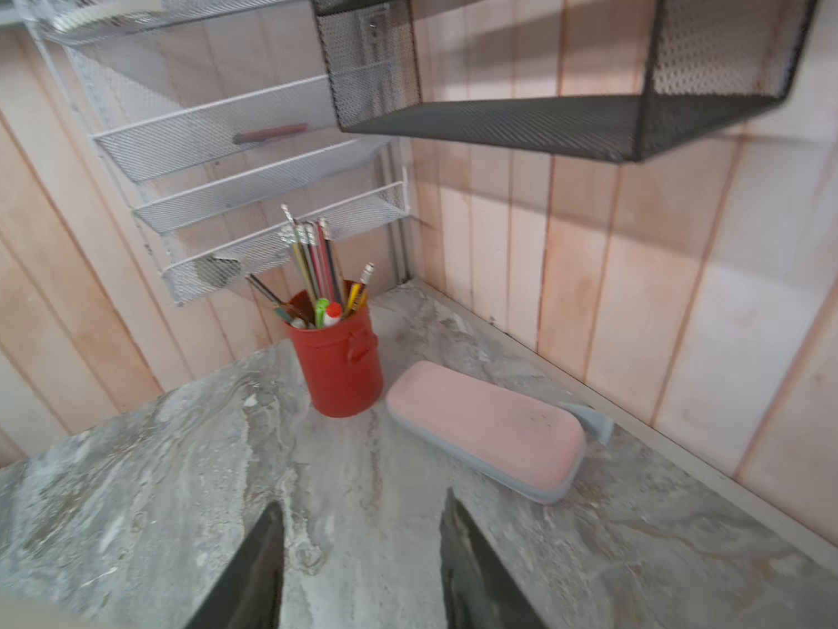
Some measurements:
Question: how far ahead along the gripper direction is the red pencil cup located at (337, 351)
Answer: around 10.2 inches

Question: how far from the pink case located at (496, 428) are the gripper tips right now
Answer: around 10.1 inches

Question: Determine if the red pencil cup located at (337, 351) is positioned left of the end effector.
Answer: yes

